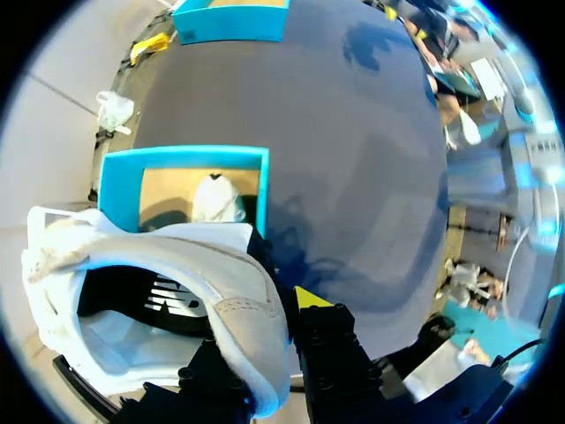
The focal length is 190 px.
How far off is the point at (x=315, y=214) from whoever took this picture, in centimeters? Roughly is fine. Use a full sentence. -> The camera is separated from the point at (x=315, y=214) by 40cm.
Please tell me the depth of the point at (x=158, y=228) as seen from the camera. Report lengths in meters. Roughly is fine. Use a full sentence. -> The estimated depth of the point at (x=158, y=228) from the camera is 0.35m.
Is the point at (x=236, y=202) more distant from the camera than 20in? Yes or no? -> no
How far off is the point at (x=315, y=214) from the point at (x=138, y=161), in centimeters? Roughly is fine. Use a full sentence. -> A straight line from the point at (x=138, y=161) to the point at (x=315, y=214) would be 39cm long.
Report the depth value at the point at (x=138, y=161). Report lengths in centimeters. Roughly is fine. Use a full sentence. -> The estimated depth of the point at (x=138, y=161) from the camera is 27cm.
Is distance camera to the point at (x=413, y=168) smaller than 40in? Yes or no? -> yes
